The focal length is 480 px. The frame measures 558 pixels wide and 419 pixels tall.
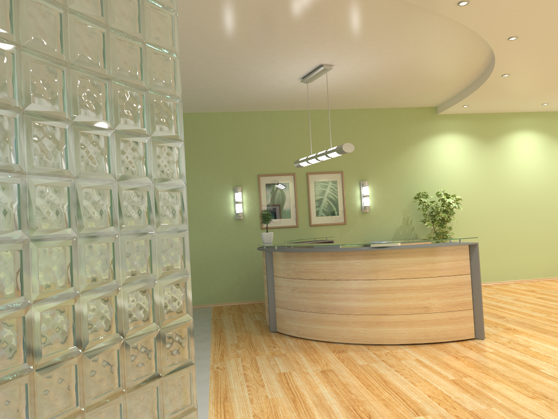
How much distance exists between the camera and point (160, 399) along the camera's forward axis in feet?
6.50

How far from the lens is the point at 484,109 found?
9.16 meters

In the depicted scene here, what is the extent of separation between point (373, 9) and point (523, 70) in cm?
309

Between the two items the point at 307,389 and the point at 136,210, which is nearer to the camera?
the point at 136,210

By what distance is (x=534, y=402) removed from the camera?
3.54 meters

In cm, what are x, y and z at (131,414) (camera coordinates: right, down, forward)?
(-56, 78, 184)

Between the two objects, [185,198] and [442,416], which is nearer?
[185,198]

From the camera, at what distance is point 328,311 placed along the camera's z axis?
5594mm

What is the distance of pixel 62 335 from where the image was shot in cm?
159

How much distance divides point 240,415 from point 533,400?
217cm

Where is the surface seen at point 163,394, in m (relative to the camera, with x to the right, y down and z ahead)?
(-0.48, 0.76, 2.00)

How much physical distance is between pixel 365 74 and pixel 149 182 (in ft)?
18.4

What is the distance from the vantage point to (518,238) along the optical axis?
9.49 meters

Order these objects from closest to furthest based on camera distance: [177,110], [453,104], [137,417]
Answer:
[137,417]
[177,110]
[453,104]

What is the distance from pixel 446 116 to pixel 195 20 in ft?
20.0

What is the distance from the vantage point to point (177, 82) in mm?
2187

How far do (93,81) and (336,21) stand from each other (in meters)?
3.86

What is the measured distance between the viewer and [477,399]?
3647mm

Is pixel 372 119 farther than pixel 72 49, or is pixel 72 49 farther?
pixel 372 119

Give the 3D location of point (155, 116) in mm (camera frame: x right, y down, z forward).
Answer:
(-528, -396, 2065)

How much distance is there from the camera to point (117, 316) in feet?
5.96

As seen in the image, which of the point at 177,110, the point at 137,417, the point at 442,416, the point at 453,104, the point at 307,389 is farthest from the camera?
the point at 453,104

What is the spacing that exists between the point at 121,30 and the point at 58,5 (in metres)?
0.30
